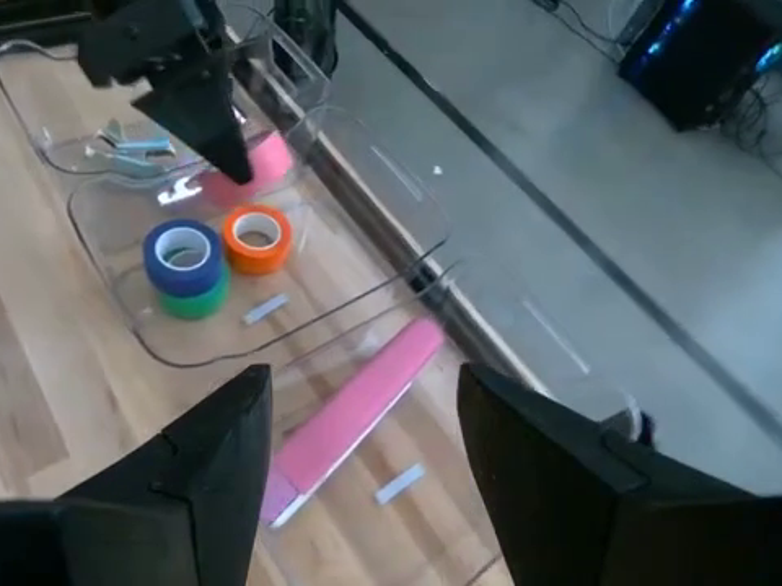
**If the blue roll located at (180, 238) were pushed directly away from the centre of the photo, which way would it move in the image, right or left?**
left

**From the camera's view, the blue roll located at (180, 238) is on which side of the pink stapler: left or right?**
left

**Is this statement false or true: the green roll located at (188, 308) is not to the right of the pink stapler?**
true

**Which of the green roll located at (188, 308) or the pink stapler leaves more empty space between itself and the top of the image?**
the pink stapler

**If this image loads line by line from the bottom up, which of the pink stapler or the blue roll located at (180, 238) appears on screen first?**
the pink stapler

